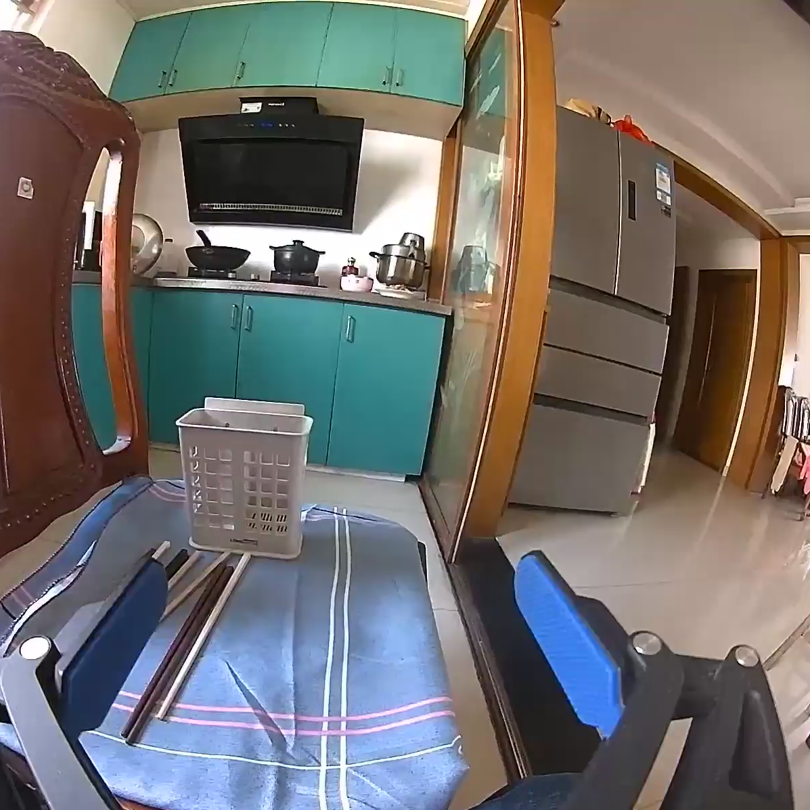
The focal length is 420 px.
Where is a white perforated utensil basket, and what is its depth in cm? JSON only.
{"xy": [242, 450], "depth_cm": 42.5}
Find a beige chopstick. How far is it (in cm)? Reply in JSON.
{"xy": [205, 633], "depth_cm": 32.8}
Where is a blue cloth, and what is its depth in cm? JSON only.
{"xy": [314, 716], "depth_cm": 25.5}
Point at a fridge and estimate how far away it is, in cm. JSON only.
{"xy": [614, 224], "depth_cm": 132.8}
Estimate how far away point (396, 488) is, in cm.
179.9
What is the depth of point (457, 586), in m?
1.131
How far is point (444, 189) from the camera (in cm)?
184.8
